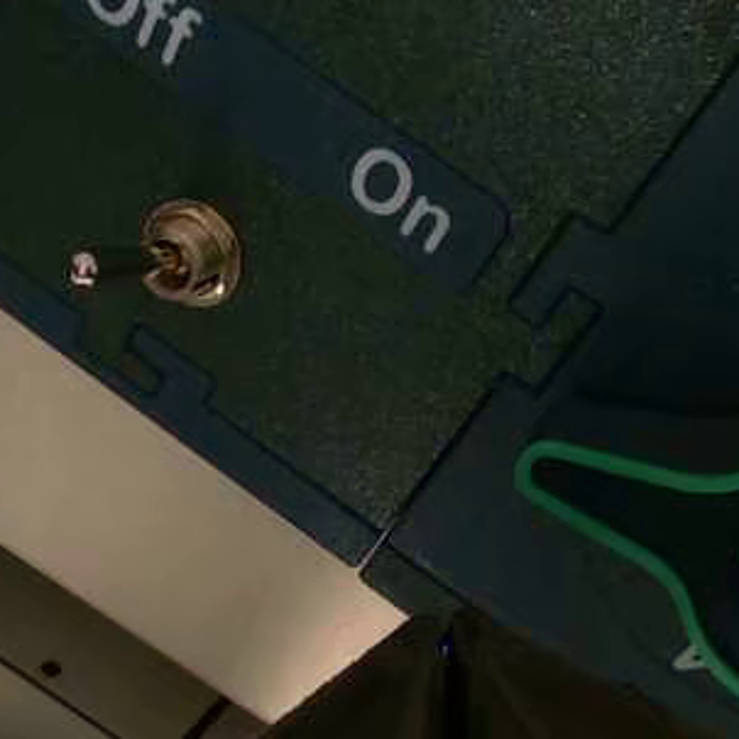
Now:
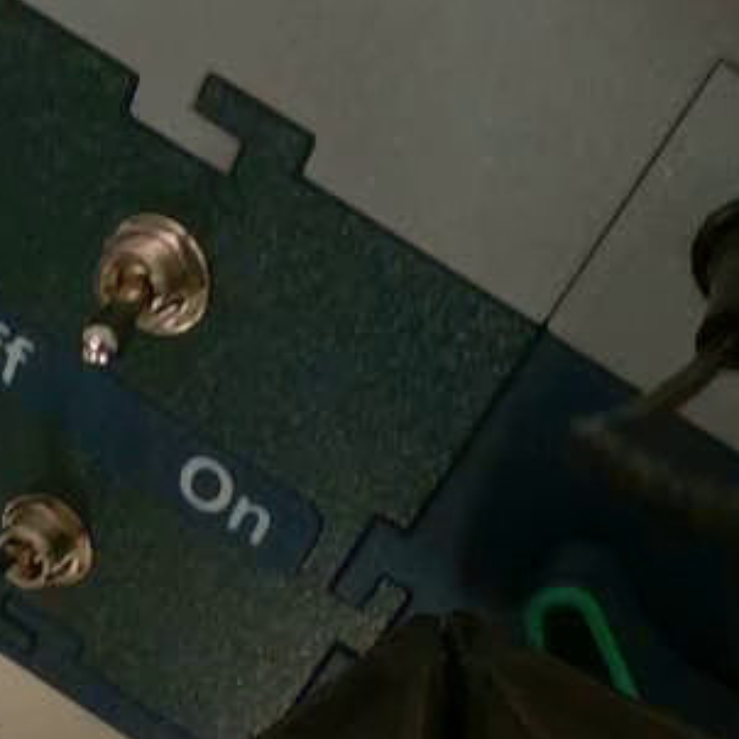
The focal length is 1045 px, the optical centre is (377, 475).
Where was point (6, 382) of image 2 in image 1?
[165, 63]
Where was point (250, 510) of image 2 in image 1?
[428, 211]
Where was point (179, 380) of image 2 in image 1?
[366, 52]
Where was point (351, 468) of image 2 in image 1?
[550, 157]
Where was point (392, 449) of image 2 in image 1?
[602, 131]
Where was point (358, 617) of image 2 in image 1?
[533, 339]
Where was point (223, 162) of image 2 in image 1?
out of view
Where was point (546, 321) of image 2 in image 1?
out of view
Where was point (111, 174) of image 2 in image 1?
out of view
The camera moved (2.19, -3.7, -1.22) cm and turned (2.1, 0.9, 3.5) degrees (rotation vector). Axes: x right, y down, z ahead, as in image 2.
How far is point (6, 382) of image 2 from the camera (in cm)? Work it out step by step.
In image 1: (165, 63)
Lens distortion: small
Without the rotation = (165, 63) rotated by (-2.1, -0.9, -3.5) degrees = (127, 119)
Shift in y = 119 - 382 = -263 px
Pixels from centre = 119 - 475 = -356 px
Depth = (focal length * move down - pixels from centre * move ahead) / shift = (1045 * (-3.7) - (-356) * (-1.22)) / (-263) = (-3866.5 - 434.32) / (-263) = -4300.82 / (-263) = 16.4 cm
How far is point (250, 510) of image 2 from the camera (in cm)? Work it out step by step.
In image 1: (428, 211)
Lens distortion: small
Without the rotation = (428, 211) rotated by (-2.1, -0.9, -3.5) degrees = (396, 249)
Shift in y = 249 - 510 = -261 px
Pixels from centre = 249 - 475 = -226 px
Depth = (focal length * move down - pixels from centre * move ahead) / shift = (1045 * (-3.7) - (-226) * (-1.22)) / (-261) = (-3866.5 - 275.72) / (-261) = -4142.22 / (-261) = 15.9 cm
